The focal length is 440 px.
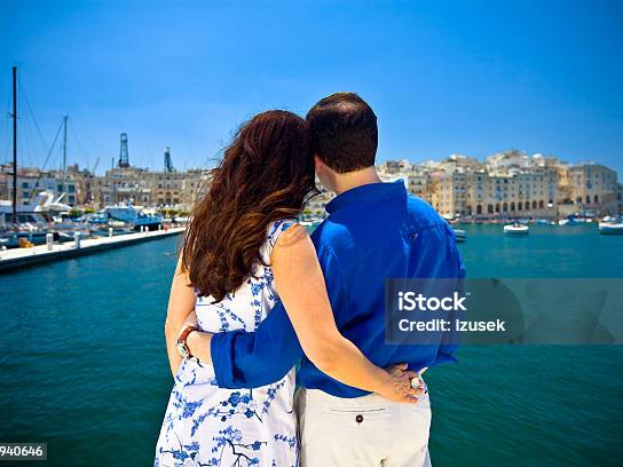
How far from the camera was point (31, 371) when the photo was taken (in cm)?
662

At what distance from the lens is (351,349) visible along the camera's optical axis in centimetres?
109

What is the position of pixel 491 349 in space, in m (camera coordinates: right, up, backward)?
(3.32, -2.14, -8.05)

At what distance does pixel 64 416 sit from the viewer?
5.01 meters

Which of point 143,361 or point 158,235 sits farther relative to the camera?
point 158,235

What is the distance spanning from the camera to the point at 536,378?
253 inches

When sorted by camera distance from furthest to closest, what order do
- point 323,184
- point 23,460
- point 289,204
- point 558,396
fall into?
point 558,396 → point 23,460 → point 323,184 → point 289,204

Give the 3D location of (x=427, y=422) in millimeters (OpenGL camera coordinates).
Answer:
(355, -577, -1338)

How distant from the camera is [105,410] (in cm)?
518

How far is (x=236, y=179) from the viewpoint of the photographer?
1135 mm

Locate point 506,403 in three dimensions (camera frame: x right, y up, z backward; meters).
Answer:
(2.45, -2.14, -5.49)

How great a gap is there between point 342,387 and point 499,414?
473 cm

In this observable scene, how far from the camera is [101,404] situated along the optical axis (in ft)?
17.5

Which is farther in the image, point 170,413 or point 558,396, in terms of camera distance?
point 558,396

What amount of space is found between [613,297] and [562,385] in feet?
13.5

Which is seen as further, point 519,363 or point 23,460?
point 519,363

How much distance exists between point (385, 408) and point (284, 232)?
61 centimetres

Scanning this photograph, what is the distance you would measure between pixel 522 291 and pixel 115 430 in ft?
13.9

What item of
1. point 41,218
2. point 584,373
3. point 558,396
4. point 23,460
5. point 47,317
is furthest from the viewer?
point 41,218

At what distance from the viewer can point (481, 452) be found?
13.9ft

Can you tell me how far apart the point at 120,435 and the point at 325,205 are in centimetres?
444

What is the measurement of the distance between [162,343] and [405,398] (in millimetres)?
7696

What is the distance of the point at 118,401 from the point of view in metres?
5.46
